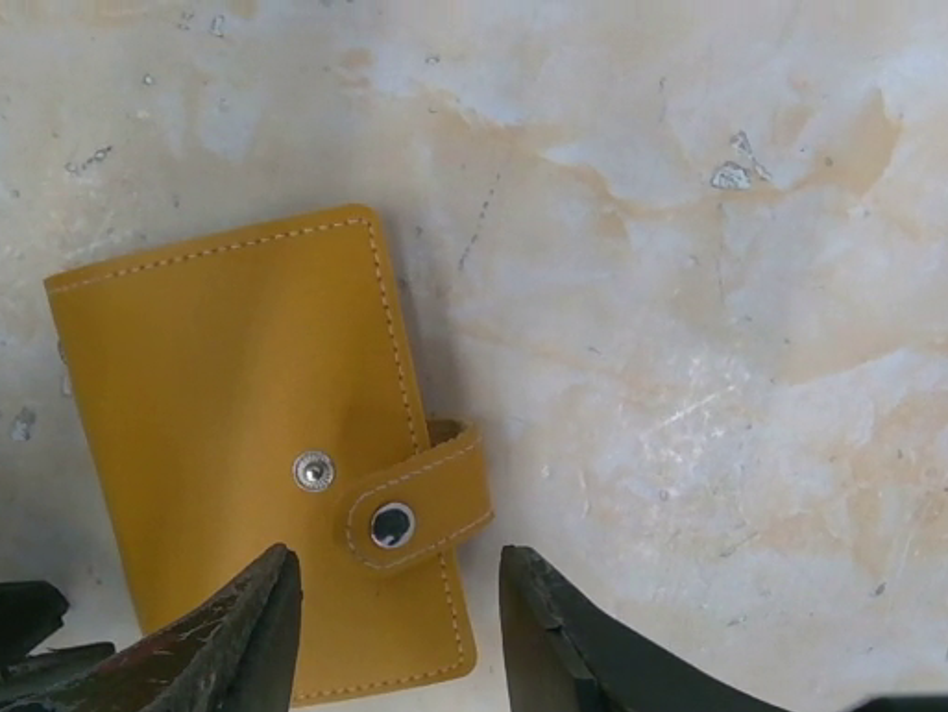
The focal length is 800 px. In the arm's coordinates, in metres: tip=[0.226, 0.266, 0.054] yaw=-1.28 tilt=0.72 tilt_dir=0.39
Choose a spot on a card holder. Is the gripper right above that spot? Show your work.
Card holder: pixel (252, 417)
Going straight down, the gripper lands at: (410, 535)
Error right in the picture ≈ -0.036 m
Error up in the picture ≈ 0.023 m
Picture right, in the arm's axes = (cos(yaw), sin(yaw)) = (cos(-1.28), sin(-1.28)) = (0.287, -0.958)
Picture up, in the arm's axes = (-sin(yaw), cos(yaw)) = (0.958, 0.287)
Move = error right * picture right + error up * picture up = -0.036 * (0.287, -0.958) + 0.023 * (0.958, 0.287) = (0.012, 0.041) m
New position = tip + move = (0.226, 0.266) + (0.012, 0.041) = (0.238, 0.307) m
Length of the move = sqrt(0.012^2 + 0.041^2) = 0.043 m
Lined up (within 0.02 m)? 0.043 >= 0.02, so no
